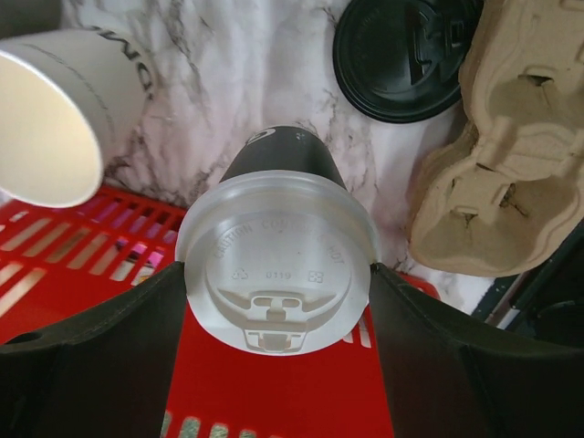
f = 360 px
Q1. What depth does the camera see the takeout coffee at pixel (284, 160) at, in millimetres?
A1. Looks like 162 millimetres.

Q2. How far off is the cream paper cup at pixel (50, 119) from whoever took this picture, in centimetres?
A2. The camera is 21 centimetres from the cream paper cup at pixel (50, 119).

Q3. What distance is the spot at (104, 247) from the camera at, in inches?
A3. I'd estimate 10 inches.

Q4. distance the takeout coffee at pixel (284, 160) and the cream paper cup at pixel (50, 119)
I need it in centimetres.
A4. They're about 15 centimetres apart.

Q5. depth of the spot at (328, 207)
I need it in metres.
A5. It's 0.13 metres away.

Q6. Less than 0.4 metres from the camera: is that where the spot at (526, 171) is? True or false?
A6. true

